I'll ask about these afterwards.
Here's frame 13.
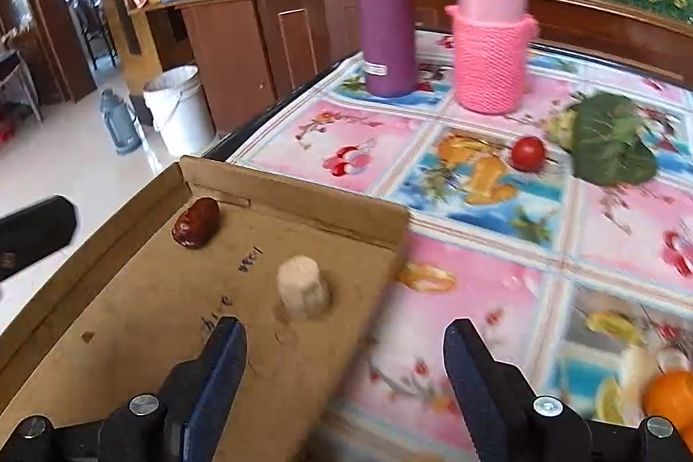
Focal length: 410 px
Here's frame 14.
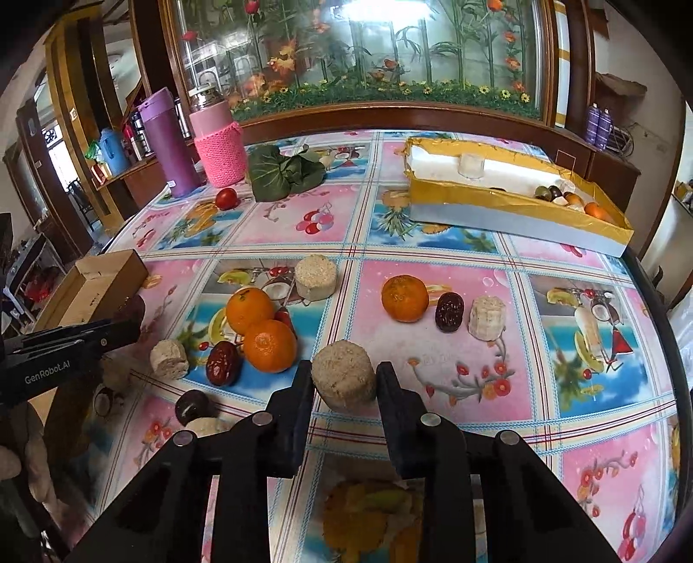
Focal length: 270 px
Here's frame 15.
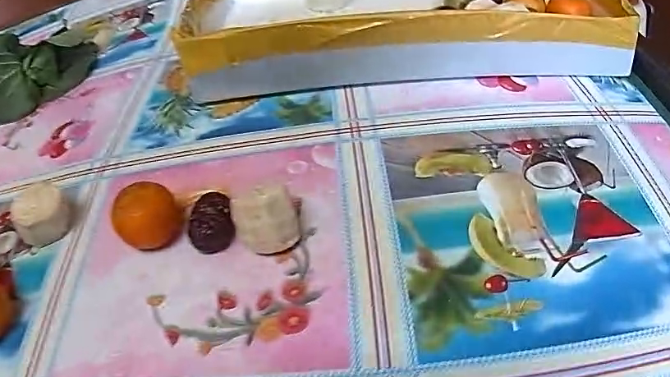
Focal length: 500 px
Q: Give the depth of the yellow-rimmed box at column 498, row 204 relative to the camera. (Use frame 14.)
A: It's 20.1 centimeters away.
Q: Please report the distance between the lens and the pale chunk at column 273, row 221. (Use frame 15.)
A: Approximately 20.1 centimeters.
